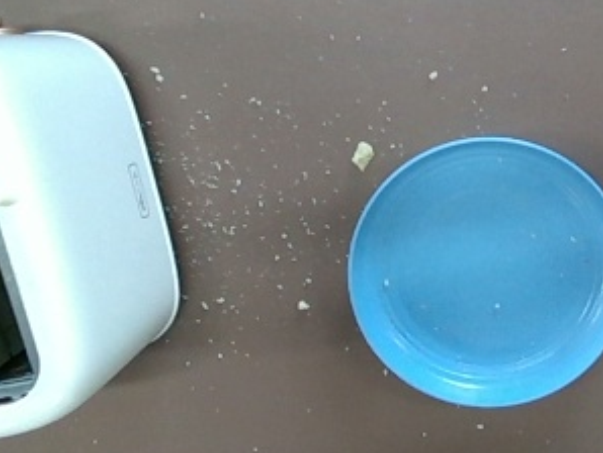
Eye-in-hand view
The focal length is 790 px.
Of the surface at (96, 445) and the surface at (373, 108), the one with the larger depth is the surface at (96, 445).
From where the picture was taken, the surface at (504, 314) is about 558mm away.
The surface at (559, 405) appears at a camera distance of 574mm.
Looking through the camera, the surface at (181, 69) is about 568mm away.
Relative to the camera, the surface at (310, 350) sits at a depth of 601mm.
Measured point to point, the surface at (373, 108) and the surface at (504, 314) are 177mm apart.
